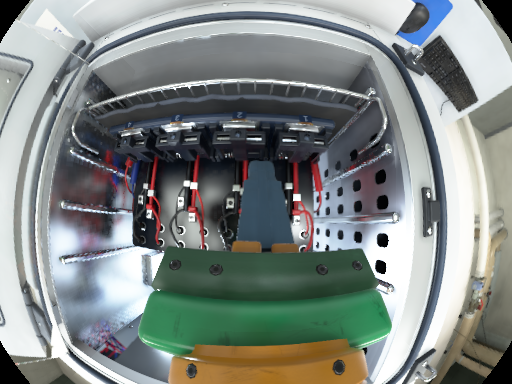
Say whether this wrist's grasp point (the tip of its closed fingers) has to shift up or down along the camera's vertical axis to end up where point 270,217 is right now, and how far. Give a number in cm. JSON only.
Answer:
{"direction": "down", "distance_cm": 3.5}

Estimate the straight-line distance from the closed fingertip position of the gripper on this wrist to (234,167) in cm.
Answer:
5.9

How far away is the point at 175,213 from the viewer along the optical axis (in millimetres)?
192

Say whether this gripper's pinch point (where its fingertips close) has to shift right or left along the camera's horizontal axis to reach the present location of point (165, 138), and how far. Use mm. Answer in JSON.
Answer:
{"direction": "left", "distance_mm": 94}

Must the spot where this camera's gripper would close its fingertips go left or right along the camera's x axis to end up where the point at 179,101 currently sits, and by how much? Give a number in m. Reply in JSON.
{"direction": "left", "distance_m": 0.070}

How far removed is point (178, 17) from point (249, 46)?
10.6cm

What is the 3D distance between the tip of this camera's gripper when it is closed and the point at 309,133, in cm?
5.6

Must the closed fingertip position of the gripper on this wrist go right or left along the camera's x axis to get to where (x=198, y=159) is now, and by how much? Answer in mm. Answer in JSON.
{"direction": "left", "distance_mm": 74}

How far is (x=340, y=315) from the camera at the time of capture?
40mm

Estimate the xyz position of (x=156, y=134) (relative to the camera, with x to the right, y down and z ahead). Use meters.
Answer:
(-0.100, -0.058, 0.154)

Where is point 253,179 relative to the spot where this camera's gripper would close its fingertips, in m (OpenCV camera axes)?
(-0.007, 0.012, -0.037)

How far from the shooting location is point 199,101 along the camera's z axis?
0.131 metres

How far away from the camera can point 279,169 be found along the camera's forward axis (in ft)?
0.710

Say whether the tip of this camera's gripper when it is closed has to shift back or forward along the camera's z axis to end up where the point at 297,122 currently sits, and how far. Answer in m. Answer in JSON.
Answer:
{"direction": "back", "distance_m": 0.018}

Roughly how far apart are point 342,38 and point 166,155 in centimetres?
22.9

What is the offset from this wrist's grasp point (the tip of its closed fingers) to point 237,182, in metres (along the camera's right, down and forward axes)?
(-0.025, 0.011, 0.032)

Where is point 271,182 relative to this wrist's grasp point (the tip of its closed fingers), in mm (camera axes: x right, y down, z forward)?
(6, 15, -40)

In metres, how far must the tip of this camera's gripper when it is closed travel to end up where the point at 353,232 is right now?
0.119

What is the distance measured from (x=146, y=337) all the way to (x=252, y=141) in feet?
0.491

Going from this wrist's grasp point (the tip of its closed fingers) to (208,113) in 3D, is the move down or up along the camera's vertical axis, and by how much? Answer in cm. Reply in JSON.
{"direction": "up", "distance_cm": 5.0}
